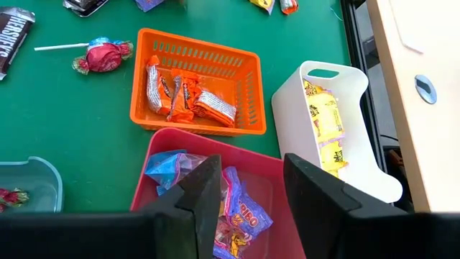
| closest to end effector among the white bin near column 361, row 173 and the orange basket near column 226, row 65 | orange basket |
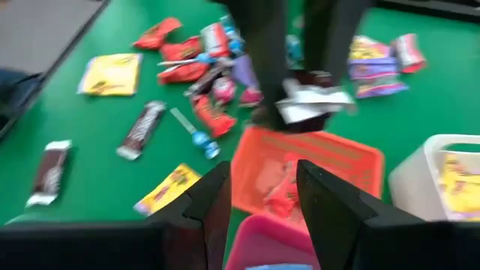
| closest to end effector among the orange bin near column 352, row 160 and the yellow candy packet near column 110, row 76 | orange bin |
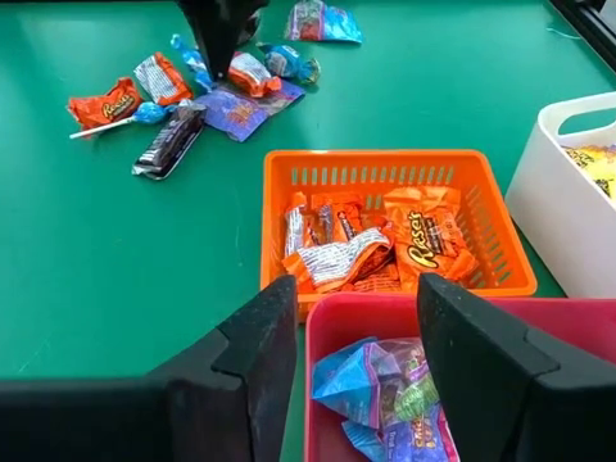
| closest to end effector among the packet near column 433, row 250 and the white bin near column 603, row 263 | packet |
